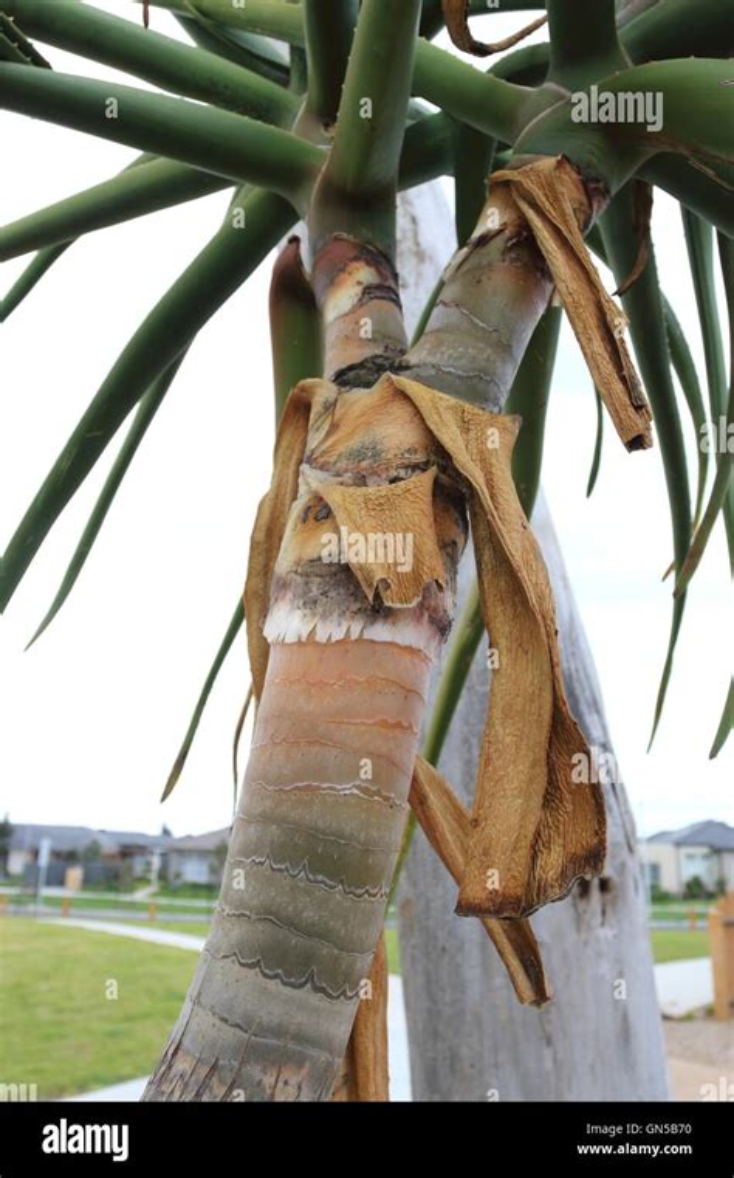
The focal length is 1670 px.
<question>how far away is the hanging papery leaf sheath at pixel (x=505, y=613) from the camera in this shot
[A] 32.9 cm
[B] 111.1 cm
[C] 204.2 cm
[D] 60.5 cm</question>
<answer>B</answer>
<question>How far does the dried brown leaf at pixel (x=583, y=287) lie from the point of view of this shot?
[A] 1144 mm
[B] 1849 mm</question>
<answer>A</answer>
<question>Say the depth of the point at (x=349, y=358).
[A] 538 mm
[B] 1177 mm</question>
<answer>B</answer>
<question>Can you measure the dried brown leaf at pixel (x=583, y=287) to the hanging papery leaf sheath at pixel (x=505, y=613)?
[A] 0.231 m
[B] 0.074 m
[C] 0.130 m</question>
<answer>A</answer>
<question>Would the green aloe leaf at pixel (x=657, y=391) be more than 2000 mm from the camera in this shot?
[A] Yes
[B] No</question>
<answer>B</answer>
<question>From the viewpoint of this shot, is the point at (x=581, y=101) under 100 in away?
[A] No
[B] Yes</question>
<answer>B</answer>
